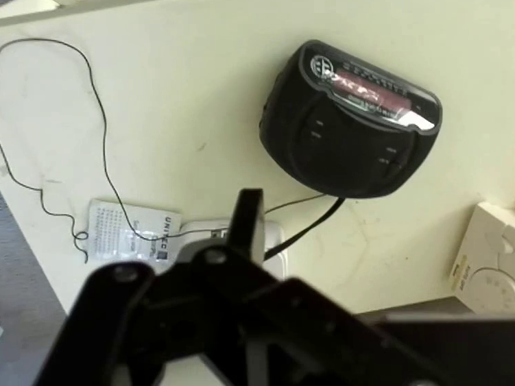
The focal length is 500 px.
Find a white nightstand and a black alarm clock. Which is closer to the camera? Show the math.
White nightstand: pixel (194, 125), depth ≈ 41.8 cm
Black alarm clock: pixel (350, 132), depth ≈ 37.8 cm
Comparison: 37.8 < 41.8
Closer: black alarm clock
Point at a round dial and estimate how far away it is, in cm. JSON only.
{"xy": [495, 292], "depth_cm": 46.9}
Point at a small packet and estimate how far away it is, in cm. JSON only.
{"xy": [111, 232], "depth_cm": 45.4}
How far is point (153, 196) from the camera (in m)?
0.445
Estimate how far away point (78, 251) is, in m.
0.465
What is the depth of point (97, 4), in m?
0.380
